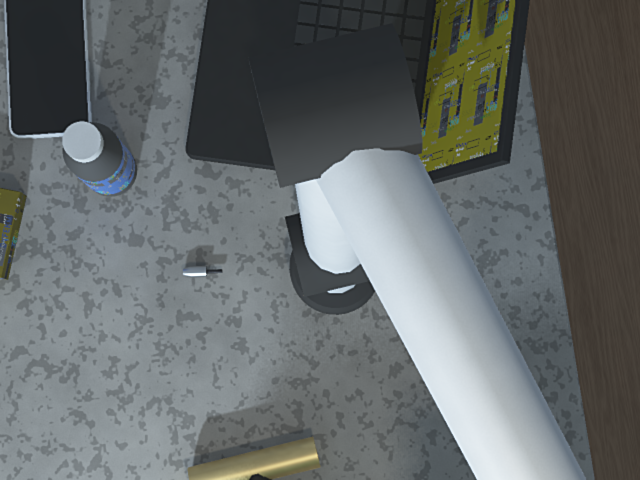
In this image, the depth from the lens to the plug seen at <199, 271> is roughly forty-five inches.
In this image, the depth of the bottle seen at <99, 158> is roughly forty-one inches.
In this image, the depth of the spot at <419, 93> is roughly forty-six inches.
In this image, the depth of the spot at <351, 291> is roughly forty-four inches.
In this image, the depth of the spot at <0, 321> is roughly forty-six inches.
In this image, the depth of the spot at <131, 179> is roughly forty-five inches.
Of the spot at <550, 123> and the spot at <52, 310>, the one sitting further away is the spot at <550, 123>.
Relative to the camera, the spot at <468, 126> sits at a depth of forty-one inches.
